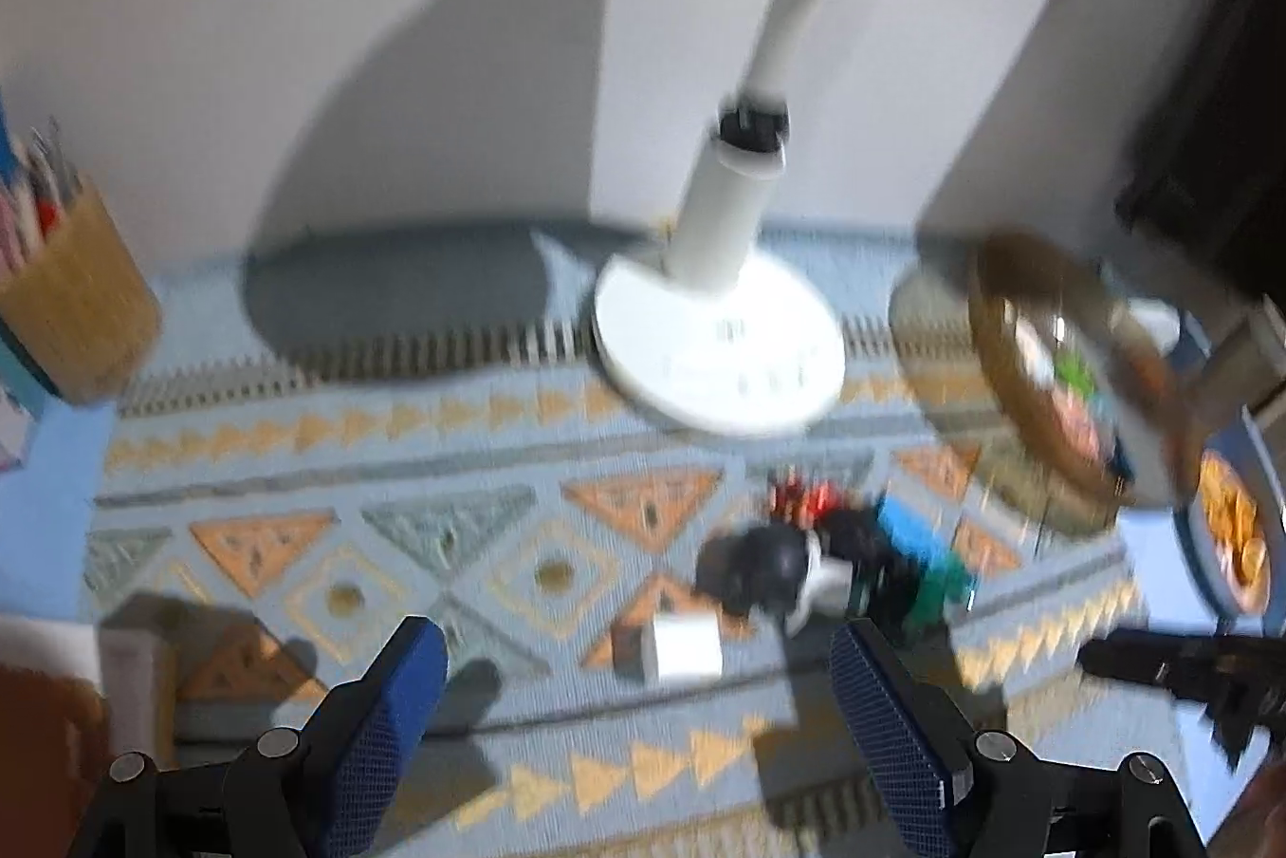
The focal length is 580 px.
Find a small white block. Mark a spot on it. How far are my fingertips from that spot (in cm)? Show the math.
Where the fingertips would meet: pixel (631, 619), depth: about 13.1 cm
Small white block: pixel (678, 646), depth: about 23.1 cm
Forward = object depth - fingertip depth = 23.1 - 13.1 = 10.0 cm
Right of the fingertips: about 1.9 cm
Down from the fingertips: about 3.9 cm
Distance = sqrt(forward^2 + right^2 + down^2) = sqrt(10.0^2 + 1.9^2 + 3.9^2) = 10.9 cm
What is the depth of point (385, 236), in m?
0.34
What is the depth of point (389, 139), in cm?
28.5
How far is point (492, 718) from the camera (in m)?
0.23
